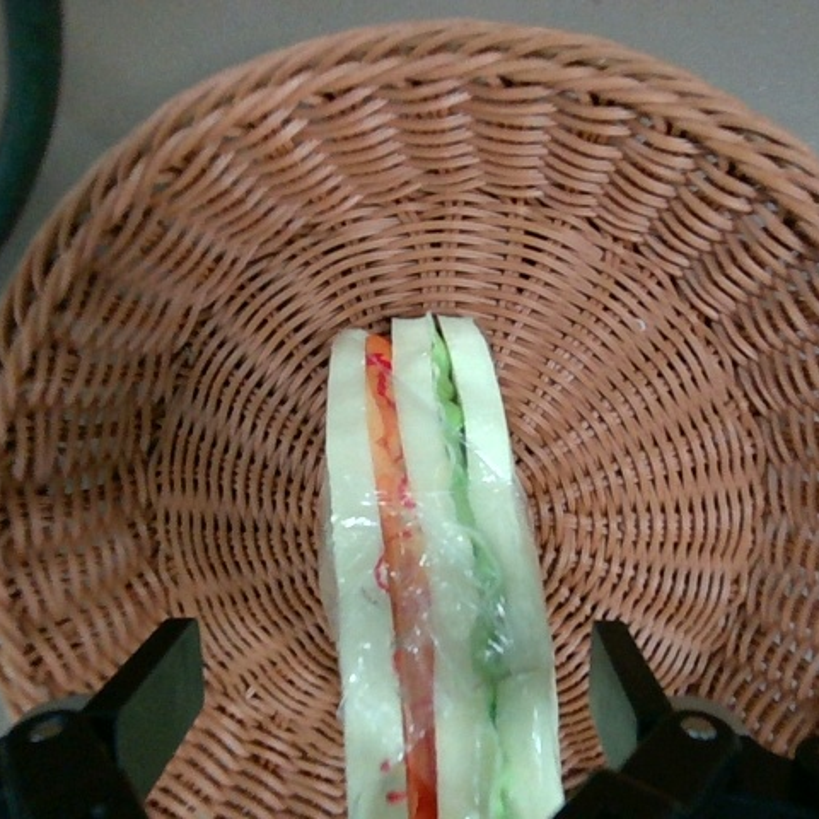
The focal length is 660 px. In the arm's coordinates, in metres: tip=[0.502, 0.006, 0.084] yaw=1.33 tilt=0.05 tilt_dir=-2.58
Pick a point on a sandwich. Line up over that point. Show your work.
Sandwich: at (432, 596)
Where the gripper would land: (400, 630)
Offset right in the image ≈ 0.009 m
Offset up in the image ≈ 0.011 m
Image right, in the arm's axes = (cos(yaw), sin(yaw)) = (cos(1.33), sin(1.33)) = (0.238, 0.971)
Image up, in the arm's axes = (-sin(yaw), cos(yaw)) = (-0.971, 0.238)
Move = offset right × image right + offset up × image up = 0.009 × (0.238, 0.971) + 0.011 × (-0.971, 0.238) = (-0.009, 0.011) m
New position = tip + move = (0.502, 0.006) + (-0.009, 0.011) = (0.493, 0.017) m
Length of the move = √((-0.009)² + 0.011²) = 0.014 m
Lined up before moving (within 0.02 m)? 0.014 < 0.02, so yes
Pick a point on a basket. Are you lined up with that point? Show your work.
Basket: at (717, 325)
Where the gripper would land: (400, 630)
Offset right in the image ≈ 0.100 m
Offset up in the image ≈ 0.074 m
Image right, in the arm's axes = (cos(yaw), sin(yaw)) = (cos(1.33), sin(1.33)) = (0.238, 0.971)
Image up, in the arm's axes = (-sin(yaw), cos(yaw)) = (-0.971, 0.238)
Move = offset right × image right + offset up × image up = 0.100 × (0.238, 0.971) + 0.074 × (-0.971, 0.238) = (-0.048, 0.115) m
New position = tip + move = (0.502, 0.006) + (-0.048, 0.115) = (0.454, 0.121) m
Length of the move = √((-0.048)² + 0.115²) = 0.125 m
Lined up (within 0.02 m)? 0.125 ≥ 0.02, so no
